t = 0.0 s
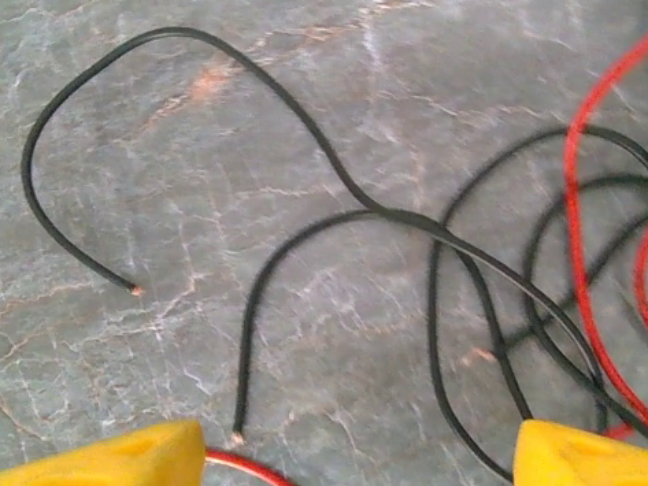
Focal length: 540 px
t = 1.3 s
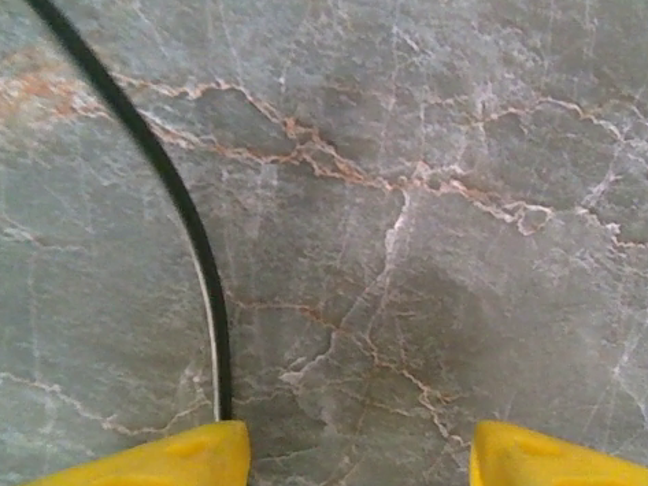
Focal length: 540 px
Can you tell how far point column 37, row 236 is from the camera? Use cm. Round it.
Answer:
9 cm
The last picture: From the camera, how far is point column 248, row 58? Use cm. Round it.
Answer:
8 cm
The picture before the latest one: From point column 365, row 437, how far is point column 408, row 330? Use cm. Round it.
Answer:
4 cm
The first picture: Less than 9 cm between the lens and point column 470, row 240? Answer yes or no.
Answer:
no
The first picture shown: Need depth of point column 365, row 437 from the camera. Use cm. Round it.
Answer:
18 cm
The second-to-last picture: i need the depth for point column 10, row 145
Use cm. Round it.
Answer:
22 cm
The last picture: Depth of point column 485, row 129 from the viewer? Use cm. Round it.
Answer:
9 cm
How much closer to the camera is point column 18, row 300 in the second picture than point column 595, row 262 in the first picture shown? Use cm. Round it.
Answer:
8 cm
